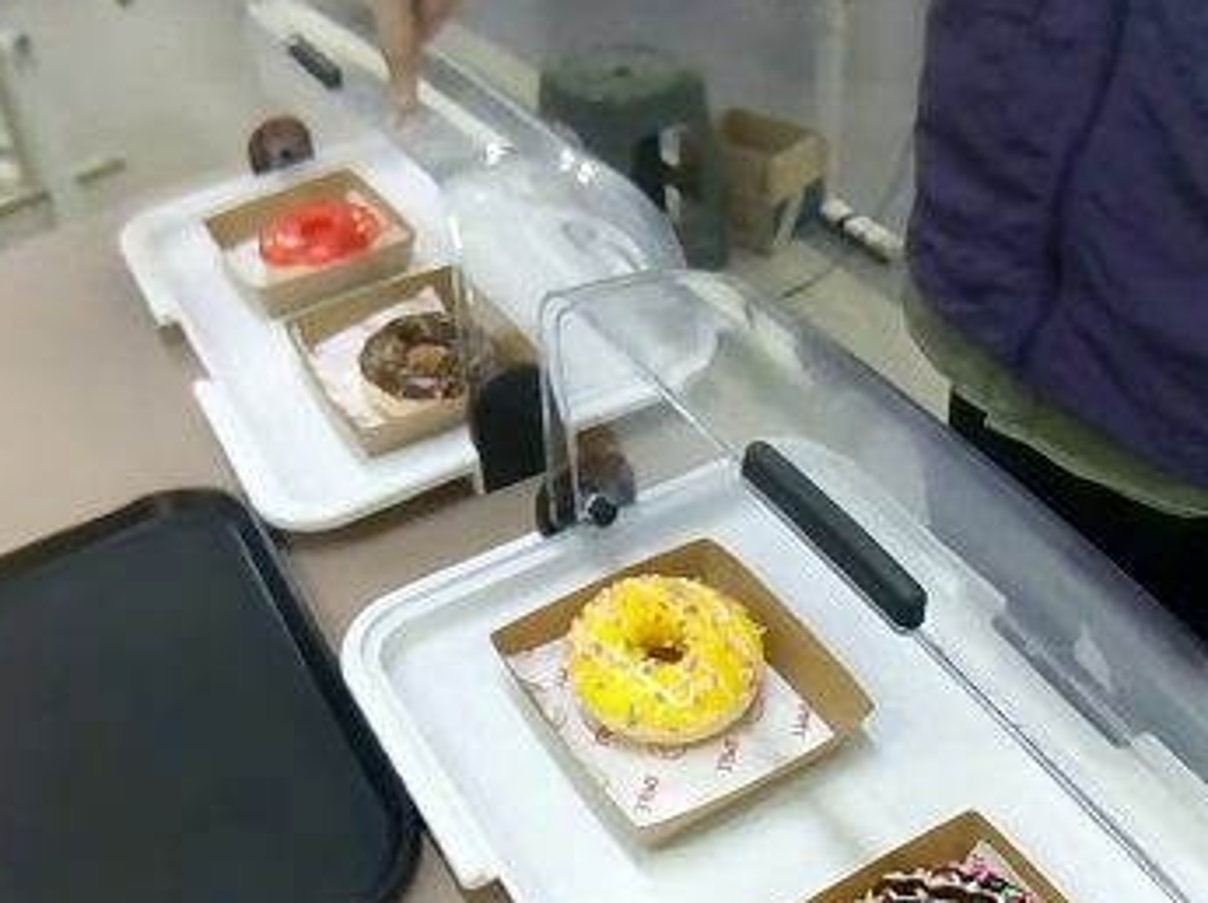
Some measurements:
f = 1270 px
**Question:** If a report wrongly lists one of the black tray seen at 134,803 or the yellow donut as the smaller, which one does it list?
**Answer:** the black tray

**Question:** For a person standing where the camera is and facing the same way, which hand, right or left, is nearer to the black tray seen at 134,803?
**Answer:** left

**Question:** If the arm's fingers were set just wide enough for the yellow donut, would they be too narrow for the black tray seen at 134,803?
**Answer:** yes

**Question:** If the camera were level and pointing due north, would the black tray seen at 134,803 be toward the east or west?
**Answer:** west

